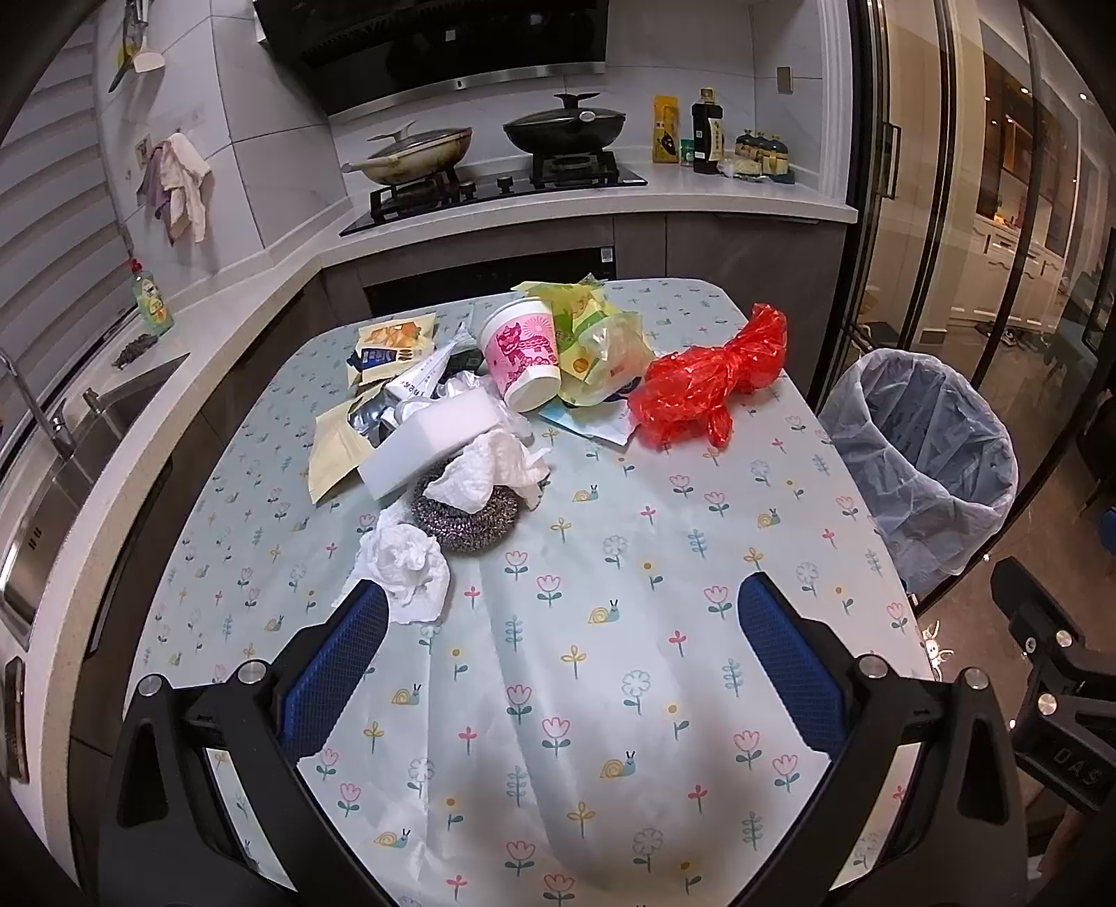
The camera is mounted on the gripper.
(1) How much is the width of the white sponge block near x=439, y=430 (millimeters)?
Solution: around 35 mm
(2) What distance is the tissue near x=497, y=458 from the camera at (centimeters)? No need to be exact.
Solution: around 28 cm
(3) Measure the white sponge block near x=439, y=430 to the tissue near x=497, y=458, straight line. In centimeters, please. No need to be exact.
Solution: around 4 cm
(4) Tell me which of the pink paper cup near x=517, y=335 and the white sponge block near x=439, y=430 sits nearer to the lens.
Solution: the white sponge block
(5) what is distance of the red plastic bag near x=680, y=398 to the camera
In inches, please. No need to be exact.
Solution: around 13 in
